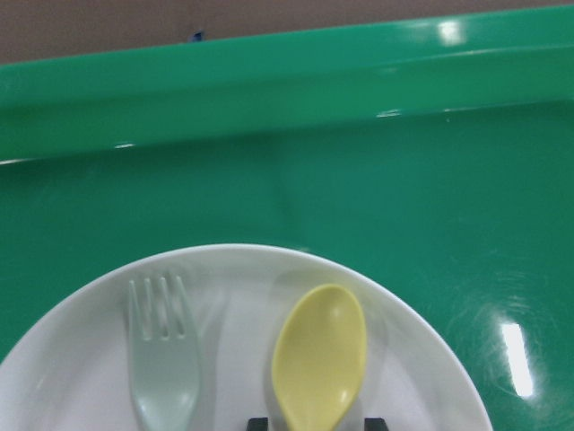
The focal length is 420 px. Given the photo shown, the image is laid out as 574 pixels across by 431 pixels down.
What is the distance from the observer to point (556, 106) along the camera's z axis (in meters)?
0.17

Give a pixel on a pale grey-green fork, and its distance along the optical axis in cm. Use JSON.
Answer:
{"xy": [163, 358], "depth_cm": 15.1}

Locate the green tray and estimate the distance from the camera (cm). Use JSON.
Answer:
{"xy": [360, 180], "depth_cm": 16.3}

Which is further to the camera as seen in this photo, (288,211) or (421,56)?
(288,211)

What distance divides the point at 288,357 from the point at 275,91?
0.09m

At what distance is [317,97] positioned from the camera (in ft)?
0.48

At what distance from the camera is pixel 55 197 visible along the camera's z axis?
0.16 meters

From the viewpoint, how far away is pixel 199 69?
130 millimetres

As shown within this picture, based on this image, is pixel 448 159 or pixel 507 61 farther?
pixel 448 159

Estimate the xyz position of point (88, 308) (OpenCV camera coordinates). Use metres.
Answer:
(-0.068, 0.031, 0.142)

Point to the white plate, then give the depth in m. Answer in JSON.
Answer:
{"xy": [408, 358], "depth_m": 0.153}

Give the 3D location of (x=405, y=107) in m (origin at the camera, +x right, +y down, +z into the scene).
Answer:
(0.045, -0.042, 0.159)

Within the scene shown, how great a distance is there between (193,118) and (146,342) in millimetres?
83

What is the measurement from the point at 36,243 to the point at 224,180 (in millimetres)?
75

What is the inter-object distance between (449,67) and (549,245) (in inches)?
3.27

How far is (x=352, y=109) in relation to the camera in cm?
15.5

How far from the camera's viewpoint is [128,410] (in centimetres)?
15.3

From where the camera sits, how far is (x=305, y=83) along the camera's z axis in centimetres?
13.6

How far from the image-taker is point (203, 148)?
16.0 centimetres

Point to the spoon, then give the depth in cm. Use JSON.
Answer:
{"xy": [320, 355], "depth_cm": 15.0}
